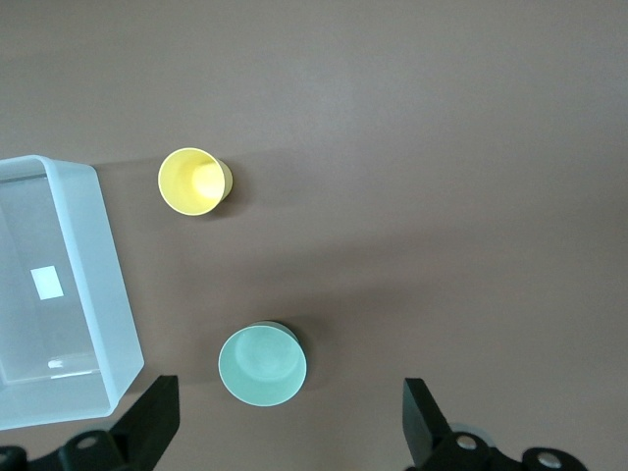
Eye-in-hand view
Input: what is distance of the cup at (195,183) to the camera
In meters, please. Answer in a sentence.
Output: The cup at (195,183) lies at roughly 0.515 meters from the camera.
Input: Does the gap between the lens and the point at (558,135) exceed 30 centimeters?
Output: Yes.
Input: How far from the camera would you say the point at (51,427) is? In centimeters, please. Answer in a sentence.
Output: In this image, the depth of the point at (51,427) is roughly 59.5 centimeters.
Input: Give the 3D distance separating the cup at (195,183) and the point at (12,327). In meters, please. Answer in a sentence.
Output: The distance separating the cup at (195,183) and the point at (12,327) is roughly 0.359 meters.
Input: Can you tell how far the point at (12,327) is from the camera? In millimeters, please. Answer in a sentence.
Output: From the lens, the point at (12,327) is about 561 millimeters away.
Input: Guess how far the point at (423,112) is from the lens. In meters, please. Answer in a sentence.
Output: From where the picture was taken, the point at (423,112) is about 0.493 meters away.
